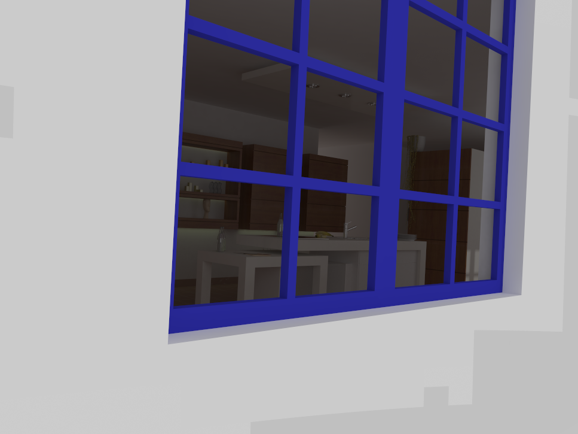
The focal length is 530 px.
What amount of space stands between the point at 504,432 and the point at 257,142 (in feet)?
20.4

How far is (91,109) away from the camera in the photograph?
38.9 inches

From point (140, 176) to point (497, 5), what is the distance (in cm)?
202

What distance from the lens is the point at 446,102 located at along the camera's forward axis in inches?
254

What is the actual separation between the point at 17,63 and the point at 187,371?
0.69 m

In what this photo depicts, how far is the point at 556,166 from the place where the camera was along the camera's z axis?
248 centimetres

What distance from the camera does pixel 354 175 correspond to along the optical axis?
34.2 ft

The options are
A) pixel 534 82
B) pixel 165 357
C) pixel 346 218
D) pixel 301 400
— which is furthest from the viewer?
pixel 346 218

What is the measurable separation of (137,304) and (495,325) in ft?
5.12

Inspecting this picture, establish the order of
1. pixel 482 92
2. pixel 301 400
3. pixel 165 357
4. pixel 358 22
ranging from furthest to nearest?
pixel 482 92, pixel 358 22, pixel 301 400, pixel 165 357

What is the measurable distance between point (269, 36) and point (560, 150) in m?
2.69

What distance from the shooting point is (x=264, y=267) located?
16.4 ft

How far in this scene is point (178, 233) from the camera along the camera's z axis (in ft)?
23.2

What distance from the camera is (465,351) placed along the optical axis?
1957 millimetres

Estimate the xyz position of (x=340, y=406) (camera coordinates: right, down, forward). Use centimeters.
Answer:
(14, 53, 149)

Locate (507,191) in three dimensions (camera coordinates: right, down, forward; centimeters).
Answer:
(96, -11, 233)

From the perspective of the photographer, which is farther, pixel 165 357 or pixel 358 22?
pixel 358 22

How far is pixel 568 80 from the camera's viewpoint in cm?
254

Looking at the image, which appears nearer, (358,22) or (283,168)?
(358,22)

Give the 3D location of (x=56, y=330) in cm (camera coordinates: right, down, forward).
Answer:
(-42, 20, 96)

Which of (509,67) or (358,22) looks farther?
(358,22)

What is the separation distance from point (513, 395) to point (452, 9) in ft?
8.67

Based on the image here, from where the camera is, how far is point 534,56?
2.28 metres
